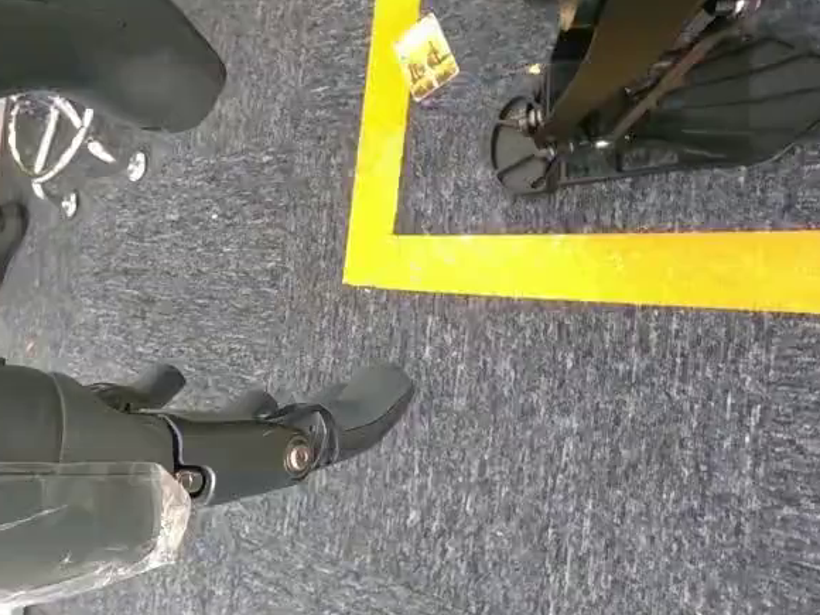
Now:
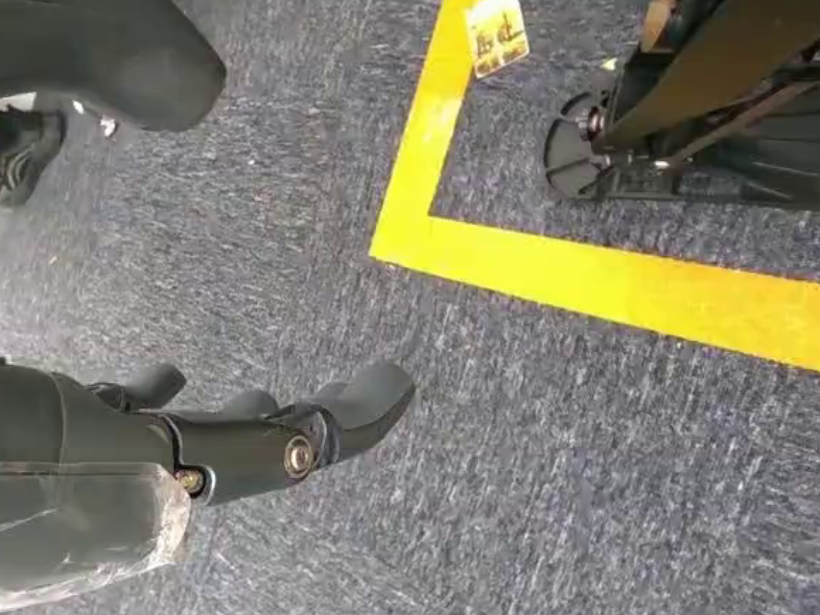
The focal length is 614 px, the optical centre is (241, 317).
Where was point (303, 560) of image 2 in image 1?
[329, 605]
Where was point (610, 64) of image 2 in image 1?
[534, 69]
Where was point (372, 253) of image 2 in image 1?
[346, 281]
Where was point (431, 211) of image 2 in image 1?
[396, 230]
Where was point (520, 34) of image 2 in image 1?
[448, 57]
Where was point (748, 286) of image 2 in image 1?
[706, 245]
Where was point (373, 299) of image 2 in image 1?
[354, 324]
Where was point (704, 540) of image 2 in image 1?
[726, 500]
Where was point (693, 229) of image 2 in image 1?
[644, 202]
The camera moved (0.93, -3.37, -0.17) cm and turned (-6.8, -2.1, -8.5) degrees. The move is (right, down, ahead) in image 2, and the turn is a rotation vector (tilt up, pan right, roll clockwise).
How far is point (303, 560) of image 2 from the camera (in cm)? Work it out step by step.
Same point in image 1: (329, 605)
Lens distortion: small
With the camera's turn undone = (329, 605) rotated by (6.8, 2.1, 8.5) degrees = (311, 533)
Disparity in y = 533 - 560 = -27 px
Pixels from centre = 533 - 317 = 216 px
Depth = (focal length · move down - pixels from centre · move ahead) / disparity = (614 · (-3.37) - 216 · (-0.17)) / (-27) = (-2069.18 - (-36.72)) / (-27) = -2032.46 / (-27) = 75.3 cm
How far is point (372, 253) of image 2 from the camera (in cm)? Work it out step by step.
Same point in image 1: (346, 281)
Lens distortion: small
With the camera's turn undone = (346, 281) rotated by (6.8, 2.1, 8.5) degrees = (380, 225)
Disparity in y = 225 - 253 = -28 px
Pixels from centre = 225 - 317 = -92 px
Depth = (focal length · move down - pixels from centre · move ahead) / disparity = (614 · (-3.37) - (-92) · (-0.17)) / (-28) = (-2069.18 - 15.64) / (-28) = -2084.82 / (-28) = 74.5 cm
